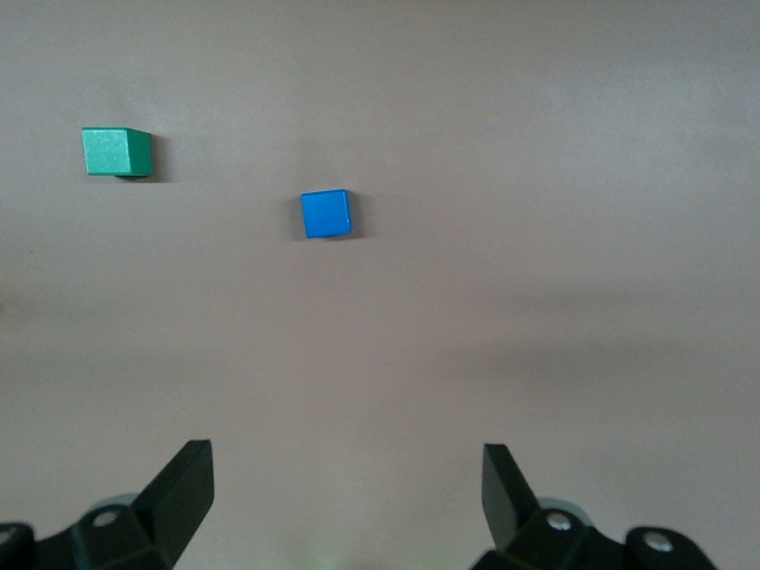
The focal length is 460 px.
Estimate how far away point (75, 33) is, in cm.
51.2
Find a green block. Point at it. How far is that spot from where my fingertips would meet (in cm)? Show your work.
Where the fingertips would meet: at (352, 454), depth ≈ 16.4 cm
Green block: at (116, 151), depth ≈ 49.0 cm
Forward = object depth - fingertip depth = 49.0 - 16.4 = 32.6 cm
Right of the fingertips ≈ -27.6 cm
Down from the fingertips ≈ -20.6 cm
Straight-line distance = √(forward² + right² + down²) = √(32.6² + (-27.6)² + (-20.6)²) = 47.4 cm
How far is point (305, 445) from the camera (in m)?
0.617
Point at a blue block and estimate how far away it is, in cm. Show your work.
Pixel: (325, 208)
Opposite edges: (304, 216), (350, 211)
Apparent size = √((350 - 304)² + (216 - 211)²) = 46 px
Actual size ≈ 5.2 cm
Depth = focal length × actual size / apparent size = 460 × 5.2 / 46 = 52.0 cm
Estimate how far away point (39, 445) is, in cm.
60.9
